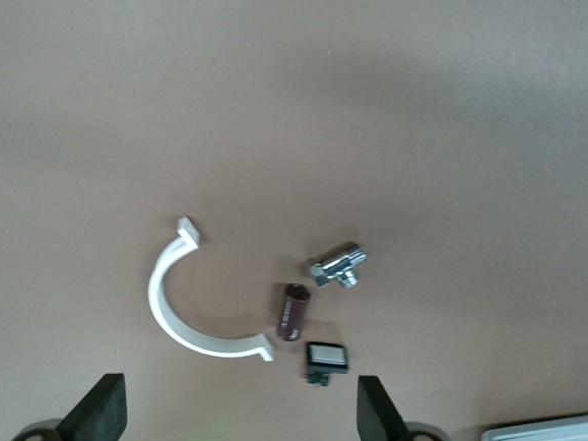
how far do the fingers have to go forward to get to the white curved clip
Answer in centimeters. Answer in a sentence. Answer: Counting only the direction the gripper points, the white curved clip is ahead of the jaw tips by 29.7 centimeters.
